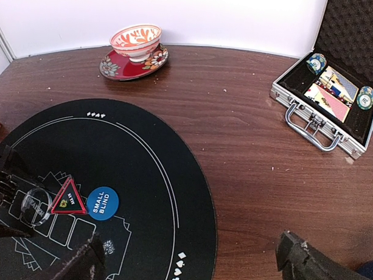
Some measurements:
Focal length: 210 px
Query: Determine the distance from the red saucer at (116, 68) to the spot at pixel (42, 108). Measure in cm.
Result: roughly 19.2 cm
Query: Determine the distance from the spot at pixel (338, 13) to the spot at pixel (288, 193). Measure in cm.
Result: roughly 38.9 cm
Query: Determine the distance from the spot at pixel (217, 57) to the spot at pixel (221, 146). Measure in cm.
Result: roughly 24.3 cm
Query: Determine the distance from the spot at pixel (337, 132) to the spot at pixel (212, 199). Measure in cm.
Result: roughly 22.9 cm
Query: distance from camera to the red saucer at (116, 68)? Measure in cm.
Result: roughly 42.5 cm
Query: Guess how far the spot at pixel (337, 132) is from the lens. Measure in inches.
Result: roughly 10.8 in
